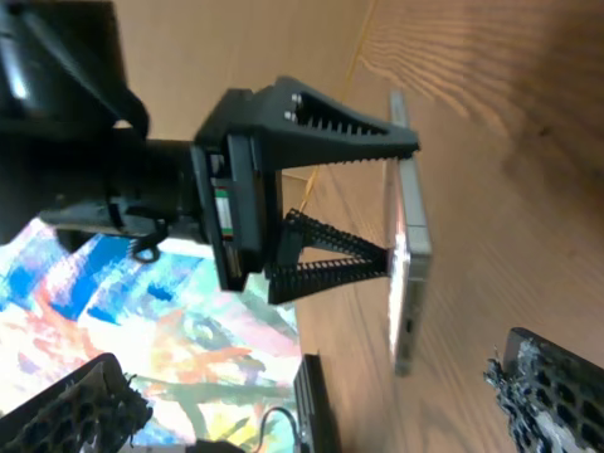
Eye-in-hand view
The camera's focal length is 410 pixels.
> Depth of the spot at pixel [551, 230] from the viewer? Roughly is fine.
From the viewpoint of this photo, the spot at pixel [551, 230] is 0.25 m away.
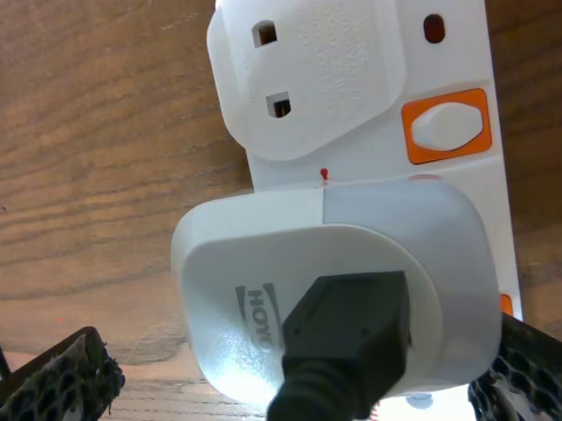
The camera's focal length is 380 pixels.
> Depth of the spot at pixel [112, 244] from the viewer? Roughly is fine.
From the viewpoint of this photo, the spot at pixel [112, 244] is 0.16 m away.
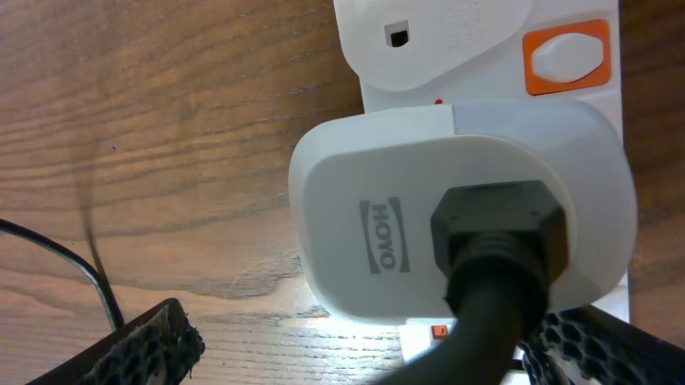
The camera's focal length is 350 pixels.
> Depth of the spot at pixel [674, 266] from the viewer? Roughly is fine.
From the viewpoint of this photo, the spot at pixel [674, 266] is 0.11 m away.
